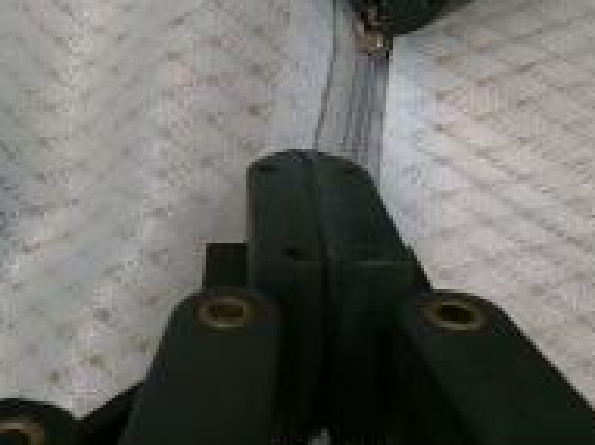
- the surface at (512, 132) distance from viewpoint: 11.8cm
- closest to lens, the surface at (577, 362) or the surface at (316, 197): The surface at (316, 197)
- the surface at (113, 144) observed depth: 11.3cm
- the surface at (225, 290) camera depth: 7.3cm
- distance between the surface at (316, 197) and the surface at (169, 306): 3.4cm
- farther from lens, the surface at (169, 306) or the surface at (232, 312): The surface at (169, 306)
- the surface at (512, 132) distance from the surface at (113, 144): 6.8cm
